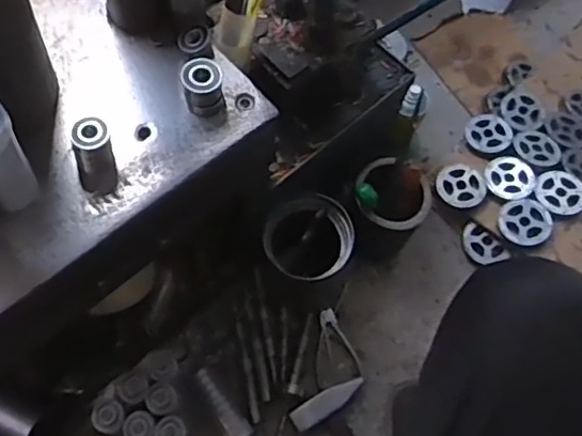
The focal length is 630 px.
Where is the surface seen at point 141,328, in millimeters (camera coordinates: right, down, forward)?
(-215, 156, 919)

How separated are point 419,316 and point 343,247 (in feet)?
0.829

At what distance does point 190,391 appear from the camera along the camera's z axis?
915 mm

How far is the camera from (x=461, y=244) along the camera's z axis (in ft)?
3.486

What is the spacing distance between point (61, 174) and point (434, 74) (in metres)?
0.845

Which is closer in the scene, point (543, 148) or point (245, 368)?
point (245, 368)

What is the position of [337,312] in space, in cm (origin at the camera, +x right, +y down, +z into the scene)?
(7.0, 14.2, 99.9)

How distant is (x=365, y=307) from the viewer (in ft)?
3.336

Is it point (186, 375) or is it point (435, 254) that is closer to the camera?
point (186, 375)

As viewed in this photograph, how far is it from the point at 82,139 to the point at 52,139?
6.1cm

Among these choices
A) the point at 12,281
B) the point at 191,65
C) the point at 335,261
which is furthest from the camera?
the point at 335,261

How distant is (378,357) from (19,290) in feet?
1.988

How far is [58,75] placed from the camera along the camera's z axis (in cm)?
60.2

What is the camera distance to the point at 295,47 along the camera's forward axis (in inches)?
29.70

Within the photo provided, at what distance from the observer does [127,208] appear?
1.837 feet

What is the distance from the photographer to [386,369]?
984 mm

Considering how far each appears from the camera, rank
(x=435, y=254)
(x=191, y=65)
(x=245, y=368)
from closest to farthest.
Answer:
(x=191, y=65) → (x=245, y=368) → (x=435, y=254)

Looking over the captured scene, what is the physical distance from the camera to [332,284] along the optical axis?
101.2 cm

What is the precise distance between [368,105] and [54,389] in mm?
567

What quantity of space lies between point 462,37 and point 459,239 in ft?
1.431

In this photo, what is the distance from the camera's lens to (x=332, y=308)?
997 millimetres

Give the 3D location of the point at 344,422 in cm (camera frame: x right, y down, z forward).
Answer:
(7.3, 28.3, 93.0)

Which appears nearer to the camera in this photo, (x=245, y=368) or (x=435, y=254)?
(x=245, y=368)
